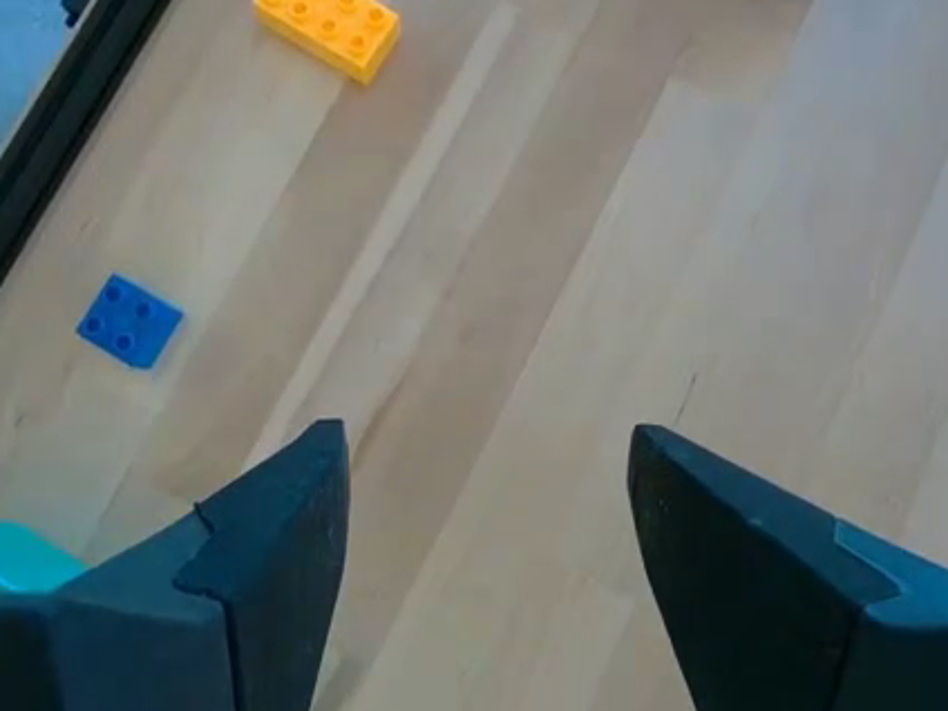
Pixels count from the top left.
the blue block seen at (130, 323) physical width	3.5cm.
the blue block seen at (130, 323) observed depth	32.8cm.
